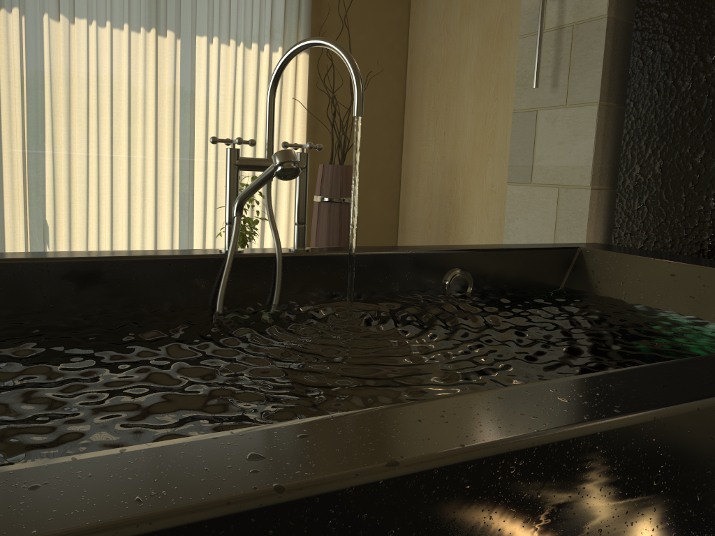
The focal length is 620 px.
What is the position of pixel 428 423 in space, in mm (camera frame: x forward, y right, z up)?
(461, 53, -123)

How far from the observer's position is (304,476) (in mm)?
372

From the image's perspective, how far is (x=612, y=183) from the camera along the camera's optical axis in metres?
2.37

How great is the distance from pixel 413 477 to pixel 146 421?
1.43ft

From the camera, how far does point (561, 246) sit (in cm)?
181

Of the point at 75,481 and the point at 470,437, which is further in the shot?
the point at 470,437

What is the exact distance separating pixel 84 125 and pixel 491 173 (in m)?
2.11

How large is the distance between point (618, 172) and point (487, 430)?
201 cm

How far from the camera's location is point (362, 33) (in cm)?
381

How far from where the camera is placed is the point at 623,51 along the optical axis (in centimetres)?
230

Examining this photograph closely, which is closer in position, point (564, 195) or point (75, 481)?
point (75, 481)

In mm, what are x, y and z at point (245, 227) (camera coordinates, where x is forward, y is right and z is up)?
(2946, -533, 150)

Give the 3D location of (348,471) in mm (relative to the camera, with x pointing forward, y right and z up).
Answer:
(382, -6, -131)

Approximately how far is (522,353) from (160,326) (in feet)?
2.13

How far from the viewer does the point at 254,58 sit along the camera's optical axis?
3493mm

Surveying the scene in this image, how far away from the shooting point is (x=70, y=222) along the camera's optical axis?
3.15 m

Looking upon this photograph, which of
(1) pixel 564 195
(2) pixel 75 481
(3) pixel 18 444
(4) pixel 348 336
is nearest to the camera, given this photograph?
(2) pixel 75 481

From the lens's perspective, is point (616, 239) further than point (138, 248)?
No

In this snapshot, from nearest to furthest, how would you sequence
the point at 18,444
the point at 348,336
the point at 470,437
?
the point at 470,437 < the point at 18,444 < the point at 348,336

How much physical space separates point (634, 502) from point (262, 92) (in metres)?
3.33

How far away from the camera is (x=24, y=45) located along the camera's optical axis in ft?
9.67

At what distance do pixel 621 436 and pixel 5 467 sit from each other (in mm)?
438

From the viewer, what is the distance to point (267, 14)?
3.49m
